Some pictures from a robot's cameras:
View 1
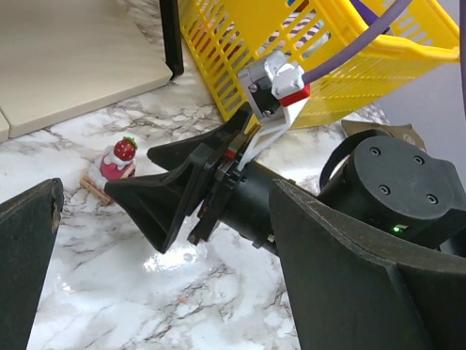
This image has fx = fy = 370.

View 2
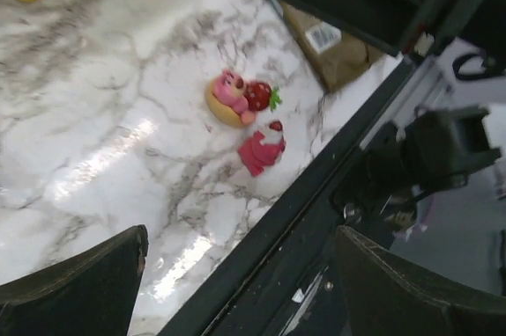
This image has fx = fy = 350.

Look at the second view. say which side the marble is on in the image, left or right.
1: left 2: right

1

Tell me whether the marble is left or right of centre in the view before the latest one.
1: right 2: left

2

